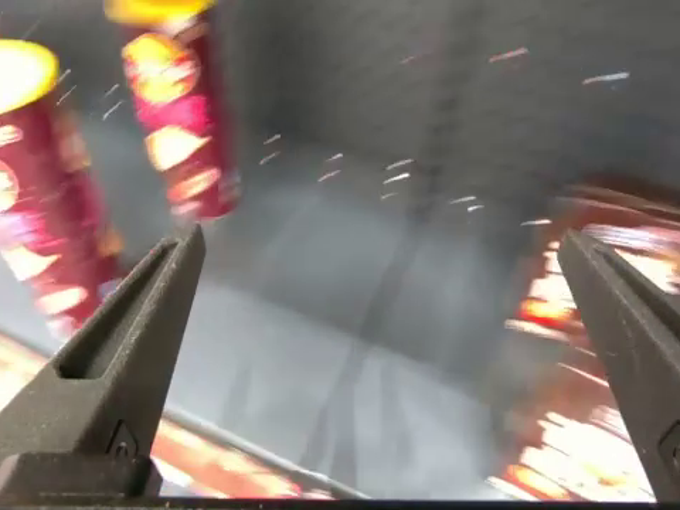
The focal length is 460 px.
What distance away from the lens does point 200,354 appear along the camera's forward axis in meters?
0.384

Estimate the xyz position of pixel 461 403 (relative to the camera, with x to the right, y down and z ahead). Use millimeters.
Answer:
(96, 118, 363)

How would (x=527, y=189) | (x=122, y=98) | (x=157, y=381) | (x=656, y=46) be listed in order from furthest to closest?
(x=122, y=98) > (x=527, y=189) > (x=656, y=46) > (x=157, y=381)

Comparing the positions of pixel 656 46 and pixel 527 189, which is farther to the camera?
pixel 527 189

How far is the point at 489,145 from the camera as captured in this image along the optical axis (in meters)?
0.427

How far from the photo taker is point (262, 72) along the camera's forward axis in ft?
1.583

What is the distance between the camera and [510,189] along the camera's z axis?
1.456 ft

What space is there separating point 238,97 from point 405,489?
1.376 ft

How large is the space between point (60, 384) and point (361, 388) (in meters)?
0.313

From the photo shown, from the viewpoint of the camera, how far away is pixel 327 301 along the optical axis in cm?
43.0

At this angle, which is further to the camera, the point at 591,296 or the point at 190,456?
the point at 190,456

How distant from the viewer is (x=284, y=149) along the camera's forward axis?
531 millimetres

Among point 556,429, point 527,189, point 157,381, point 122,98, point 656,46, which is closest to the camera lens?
point 157,381

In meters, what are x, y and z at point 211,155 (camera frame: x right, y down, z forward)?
(-0.122, -0.096, 0.445)

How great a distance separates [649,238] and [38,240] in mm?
409

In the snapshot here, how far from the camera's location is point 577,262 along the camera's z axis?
0.111 m

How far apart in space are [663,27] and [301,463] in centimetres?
40.3

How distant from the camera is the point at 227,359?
0.382 meters

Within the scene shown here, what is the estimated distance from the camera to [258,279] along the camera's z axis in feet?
1.454

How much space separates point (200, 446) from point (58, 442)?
299 millimetres

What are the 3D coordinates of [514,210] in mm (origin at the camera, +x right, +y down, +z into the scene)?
(175, -44, 455)

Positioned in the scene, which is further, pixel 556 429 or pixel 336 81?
pixel 336 81

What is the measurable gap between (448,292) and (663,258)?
17.9cm
